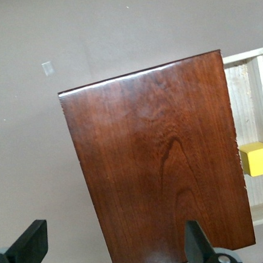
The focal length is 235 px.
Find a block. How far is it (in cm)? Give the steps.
Pixel: (256, 158)
Opposite edges: (254, 142), (261, 175)
Size in the image = √((261 − 254)² + (175 − 142)²) = 34 px
True size ≈ 6.5 cm
Distance = focal length × true size ÷ size in the image = 235 × 6.5 ÷ 34 = 44.9 cm
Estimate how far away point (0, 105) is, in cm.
56.1
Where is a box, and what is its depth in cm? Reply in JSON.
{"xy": [159, 165], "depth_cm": 38.2}
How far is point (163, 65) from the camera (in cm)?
35.6
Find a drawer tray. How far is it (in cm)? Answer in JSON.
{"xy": [250, 110], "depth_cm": 45.9}
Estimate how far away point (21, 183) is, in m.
0.60
